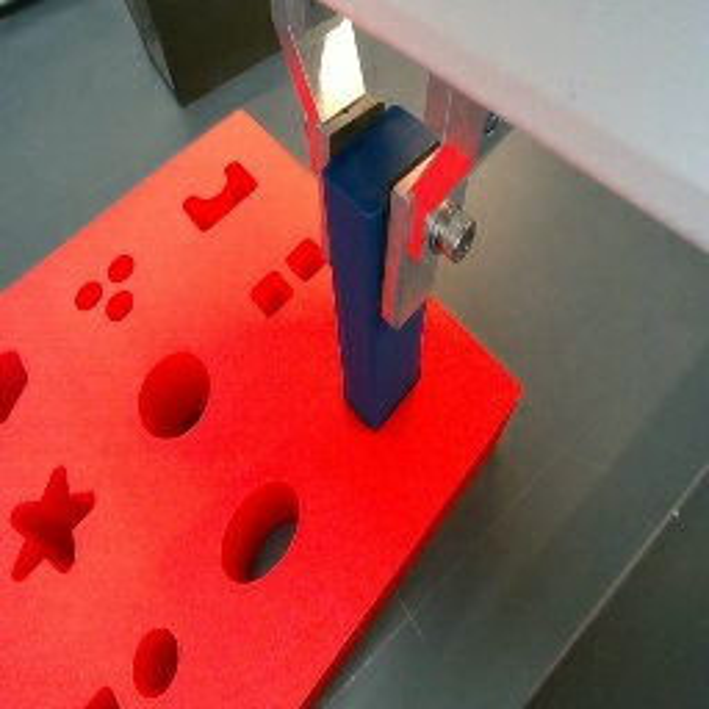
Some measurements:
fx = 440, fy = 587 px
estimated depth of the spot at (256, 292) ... 0.236 m
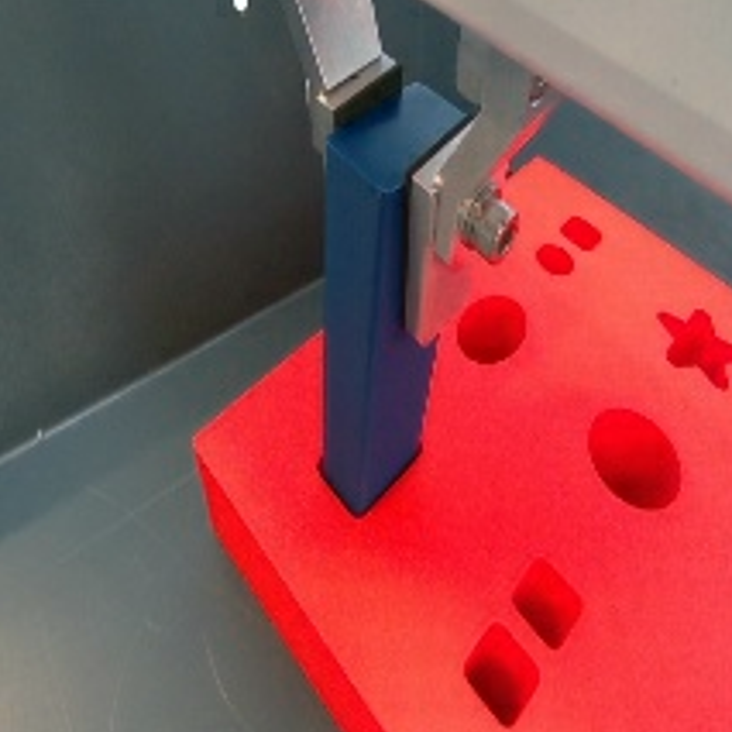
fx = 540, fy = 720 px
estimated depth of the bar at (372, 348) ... 0.144 m
